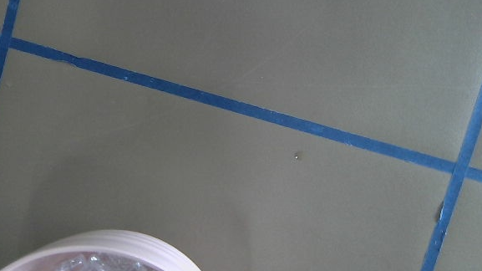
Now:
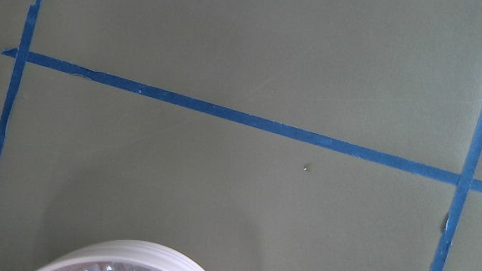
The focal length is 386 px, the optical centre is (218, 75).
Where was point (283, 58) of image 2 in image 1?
[273, 44]
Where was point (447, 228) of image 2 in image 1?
[441, 217]
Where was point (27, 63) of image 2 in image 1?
[9, 49]
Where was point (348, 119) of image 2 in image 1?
[340, 105]
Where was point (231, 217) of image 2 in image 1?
[220, 207]
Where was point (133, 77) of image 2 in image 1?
[118, 63]
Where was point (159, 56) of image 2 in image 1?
[146, 41]
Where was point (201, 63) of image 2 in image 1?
[189, 49]
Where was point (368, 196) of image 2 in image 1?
[361, 185]
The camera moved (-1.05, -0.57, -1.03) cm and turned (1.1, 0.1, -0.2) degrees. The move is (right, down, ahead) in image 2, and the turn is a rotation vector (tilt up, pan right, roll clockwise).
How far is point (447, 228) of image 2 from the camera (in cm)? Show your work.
In image 1: (441, 217)
Lens distortion: small
Without the rotation = (441, 217) rotated by (-1.1, -0.1, 0.2) degrees = (441, 226)
Shift in x = 441 - 447 = -6 px, too small to triangulate
Depth: about 32.5 cm
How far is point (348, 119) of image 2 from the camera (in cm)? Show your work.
In image 1: (340, 105)
Lens distortion: small
Without the rotation = (340, 105) rotated by (-1.1, -0.1, 0.2) degrees = (339, 113)
Shift in x = 339 - 348 = -9 px, too small to triangulate
Depth: about 32.9 cm
